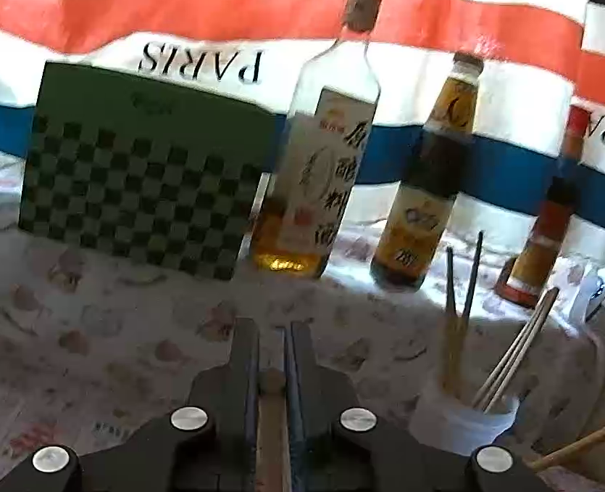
Find the depth of the dark sauce bottle near (x=430, y=175).
1: 20.4 cm
2: 41.5 cm
3: 29.1 cm
4: 14.3 cm
2
Where along the depth axis is the white plastic cup near (x=466, y=426), counting from the camera?
1: 16.4 cm
2: 4.0 cm
3: 33.5 cm
4: 8.1 cm
3
What's the depth of the spot at pixel (x=26, y=471) in this frame?
1: 3.3 cm
2: 5.5 cm
3: 9.1 cm
4: 15.1 cm
2
Range to the spot at pixel (x=115, y=227)?
1: 14.0 cm
2: 66.6 cm
3: 30.5 cm
4: 6.4 cm
3
How much is the distance from the green checkered box near (x=144, y=167) to the spot at pixel (x=59, y=99)?
1: 4.6 cm
2: 8.0 cm
3: 2.7 cm
2
i need the depth for the green checkered box near (x=144, y=167)
1: 60.3 cm
2: 29.4 cm
2
Is the spot at pixel (x=307, y=288) nearer the camera than the spot at pixel (x=59, y=99) is?
1: Yes
2: No
2
If I'm looking through this camera, how far away is the spot at pixel (x=79, y=89)?
1: 17.7 cm
2: 26.4 cm
2
